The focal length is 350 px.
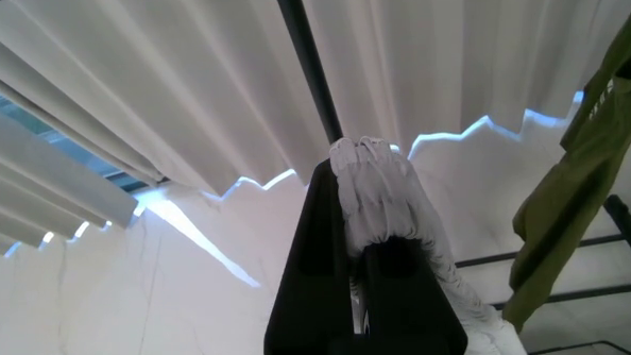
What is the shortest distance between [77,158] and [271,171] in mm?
812

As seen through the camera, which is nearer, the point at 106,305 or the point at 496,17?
the point at 496,17

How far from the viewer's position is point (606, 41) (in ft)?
3.387

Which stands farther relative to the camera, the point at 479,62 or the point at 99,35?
the point at 479,62

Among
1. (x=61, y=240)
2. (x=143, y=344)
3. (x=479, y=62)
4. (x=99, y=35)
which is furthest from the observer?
(x=61, y=240)

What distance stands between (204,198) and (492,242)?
3.880 ft

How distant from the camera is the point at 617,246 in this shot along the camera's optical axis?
3.317ft

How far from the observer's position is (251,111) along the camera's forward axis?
120.0 centimetres

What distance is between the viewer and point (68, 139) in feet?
4.363

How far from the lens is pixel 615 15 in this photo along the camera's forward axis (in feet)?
3.187

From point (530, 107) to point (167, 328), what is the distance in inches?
62.83

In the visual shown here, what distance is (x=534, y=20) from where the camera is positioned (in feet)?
3.179

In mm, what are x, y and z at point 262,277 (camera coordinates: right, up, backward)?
(-197, -379, -1296)

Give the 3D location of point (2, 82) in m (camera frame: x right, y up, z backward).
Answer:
(-0.958, 0.292, -1.038)

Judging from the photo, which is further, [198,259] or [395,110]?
[198,259]

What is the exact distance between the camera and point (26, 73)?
101.4 cm

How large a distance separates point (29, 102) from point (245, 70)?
28.82 inches

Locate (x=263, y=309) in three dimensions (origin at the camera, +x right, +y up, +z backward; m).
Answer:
(-0.183, -0.471, -1.223)

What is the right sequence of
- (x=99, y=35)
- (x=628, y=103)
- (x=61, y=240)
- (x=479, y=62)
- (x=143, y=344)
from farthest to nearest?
(x=61, y=240) → (x=143, y=344) → (x=479, y=62) → (x=99, y=35) → (x=628, y=103)

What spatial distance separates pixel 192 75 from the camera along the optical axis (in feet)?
3.453

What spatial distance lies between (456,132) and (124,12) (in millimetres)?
1167

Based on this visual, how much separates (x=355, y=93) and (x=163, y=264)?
1.063 metres

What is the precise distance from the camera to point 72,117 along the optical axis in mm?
1176
